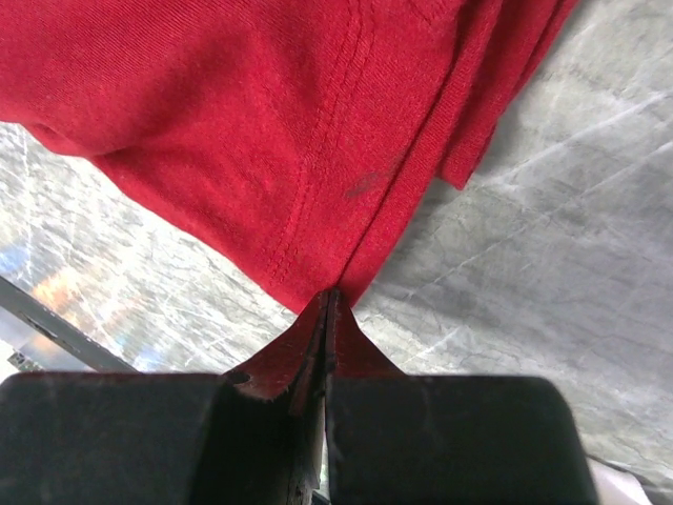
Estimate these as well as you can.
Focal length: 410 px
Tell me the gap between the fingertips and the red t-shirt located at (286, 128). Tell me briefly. My estimate: 6.6 cm.
